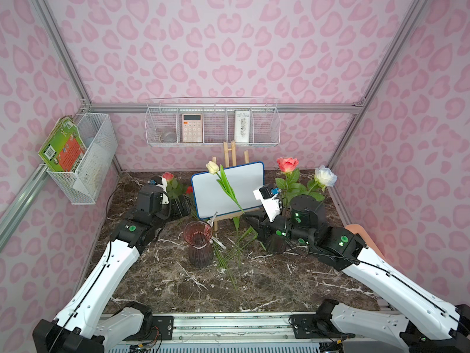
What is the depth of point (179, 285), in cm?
84.5
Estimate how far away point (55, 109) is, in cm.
78.9
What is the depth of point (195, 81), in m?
0.912
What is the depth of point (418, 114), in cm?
74.4
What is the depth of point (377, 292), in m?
0.446
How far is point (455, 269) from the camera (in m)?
0.636
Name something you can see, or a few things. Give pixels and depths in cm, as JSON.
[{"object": "green red booklet", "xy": [63, 150], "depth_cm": 73.0}, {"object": "pink calculator", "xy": [192, 124], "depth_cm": 95.6}, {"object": "white remote control", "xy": [242, 119], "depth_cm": 93.9}, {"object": "white mesh side basket", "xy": [82, 185], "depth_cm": 73.2}]
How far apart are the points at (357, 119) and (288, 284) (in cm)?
78.8
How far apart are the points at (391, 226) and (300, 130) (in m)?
0.557
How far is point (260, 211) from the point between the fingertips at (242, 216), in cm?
6.5
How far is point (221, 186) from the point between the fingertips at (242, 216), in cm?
11.0
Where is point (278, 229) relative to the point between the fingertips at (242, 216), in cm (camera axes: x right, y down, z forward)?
7.9, 2.1, -9.5
